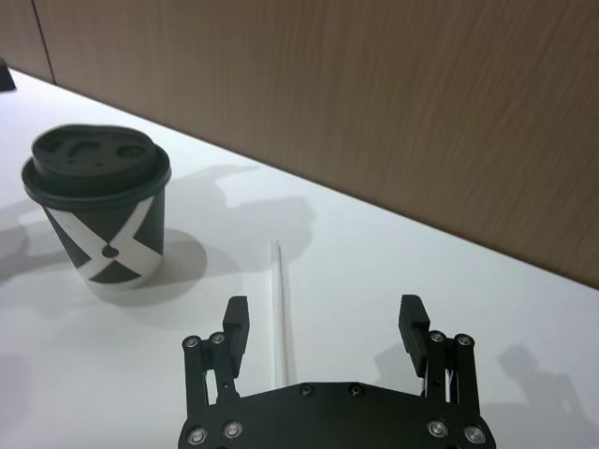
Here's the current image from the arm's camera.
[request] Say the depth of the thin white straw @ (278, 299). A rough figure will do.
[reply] Around 12in.
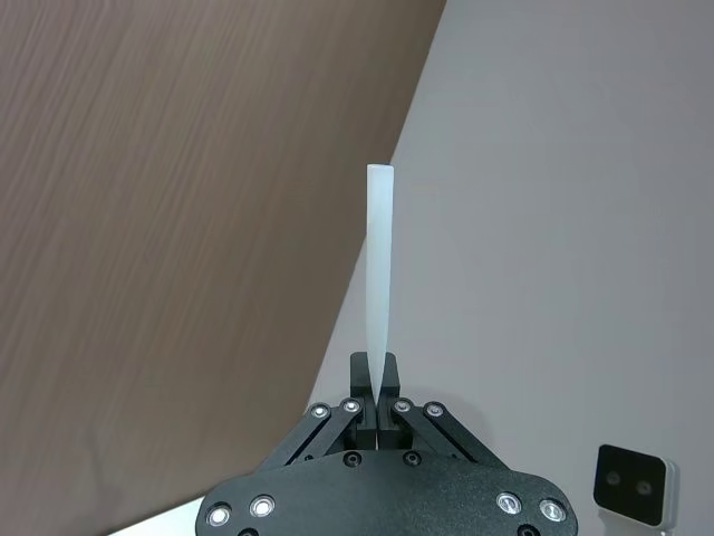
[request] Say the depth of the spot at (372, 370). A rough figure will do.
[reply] Around 6in.
